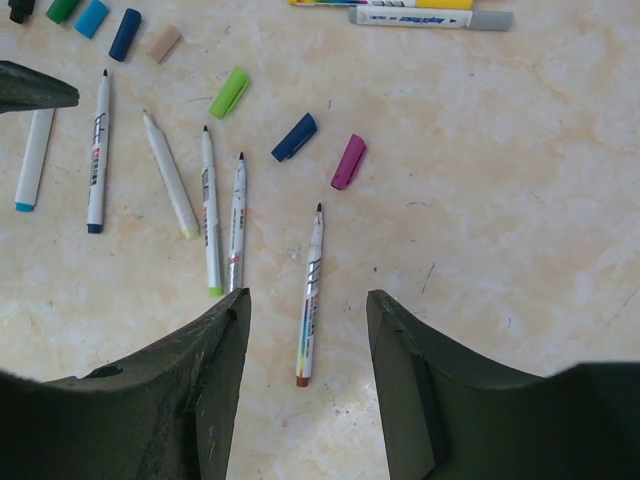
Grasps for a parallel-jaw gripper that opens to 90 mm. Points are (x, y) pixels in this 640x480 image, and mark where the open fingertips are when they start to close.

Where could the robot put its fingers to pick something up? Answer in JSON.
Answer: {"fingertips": [[85, 151], [120, 151]]}

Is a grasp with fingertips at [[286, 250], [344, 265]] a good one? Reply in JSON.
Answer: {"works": true}

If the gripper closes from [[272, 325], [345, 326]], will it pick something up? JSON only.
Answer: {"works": true}

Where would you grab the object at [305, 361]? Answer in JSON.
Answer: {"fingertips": [[291, 290], [333, 294]]}

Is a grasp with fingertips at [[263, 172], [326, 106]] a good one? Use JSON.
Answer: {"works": true}

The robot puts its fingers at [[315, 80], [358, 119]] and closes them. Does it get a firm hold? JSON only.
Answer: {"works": false, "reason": "misses"}

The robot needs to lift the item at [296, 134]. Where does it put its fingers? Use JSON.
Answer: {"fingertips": [[280, 125], [311, 155]]}

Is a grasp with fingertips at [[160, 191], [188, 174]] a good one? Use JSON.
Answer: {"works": true}

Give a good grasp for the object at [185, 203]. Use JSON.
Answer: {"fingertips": [[152, 182], [189, 165]]}

